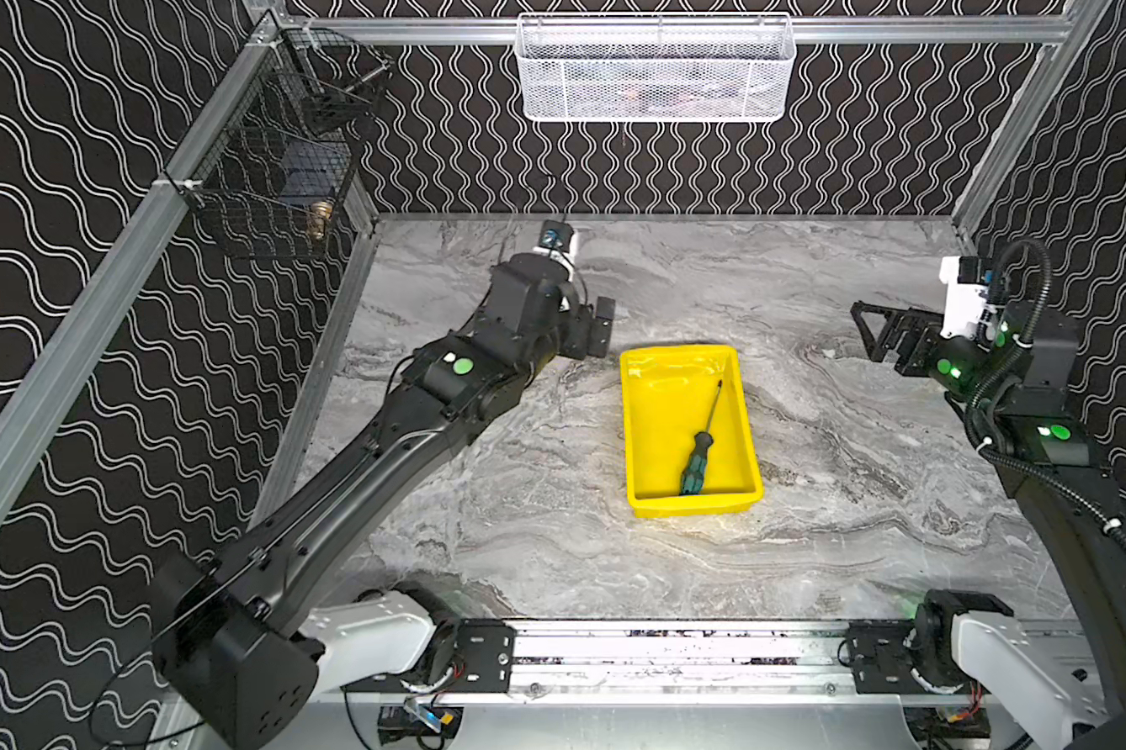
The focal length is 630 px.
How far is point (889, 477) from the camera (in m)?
0.908
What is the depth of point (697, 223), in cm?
123.3
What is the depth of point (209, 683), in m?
0.392
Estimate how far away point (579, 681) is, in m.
0.750
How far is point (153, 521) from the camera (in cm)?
71.2
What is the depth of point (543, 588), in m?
0.815
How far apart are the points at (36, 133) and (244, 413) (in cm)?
44.9
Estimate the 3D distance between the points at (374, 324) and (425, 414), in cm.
64.9
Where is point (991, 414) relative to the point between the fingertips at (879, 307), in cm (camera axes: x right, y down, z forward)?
3.0, 9.3, -18.9
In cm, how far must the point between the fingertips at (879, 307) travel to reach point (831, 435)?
26.4
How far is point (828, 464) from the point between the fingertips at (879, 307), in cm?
27.6
